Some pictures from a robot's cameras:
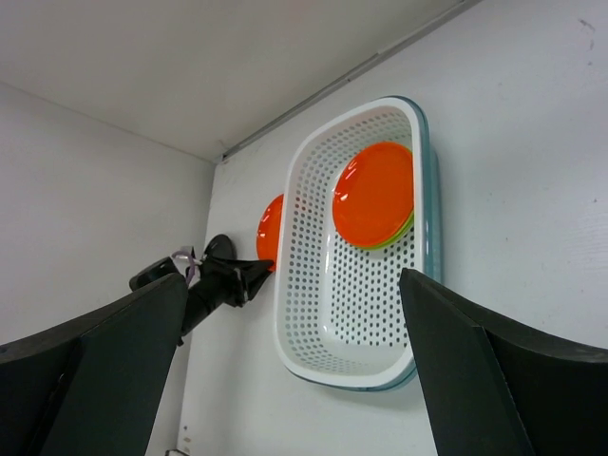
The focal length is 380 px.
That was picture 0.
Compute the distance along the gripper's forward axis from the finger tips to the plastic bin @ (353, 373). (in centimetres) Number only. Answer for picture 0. 6.6
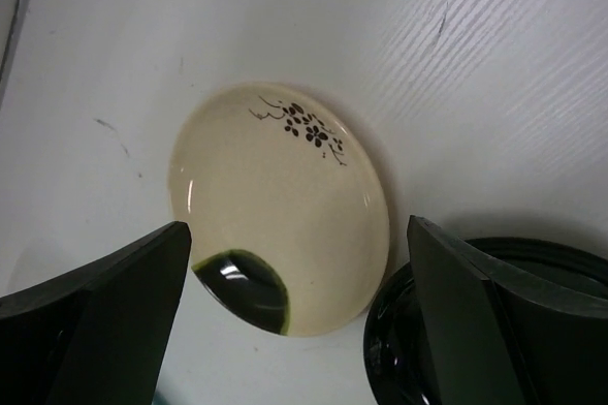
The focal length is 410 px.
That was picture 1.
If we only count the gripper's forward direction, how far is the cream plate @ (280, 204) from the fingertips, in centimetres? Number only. 6.4
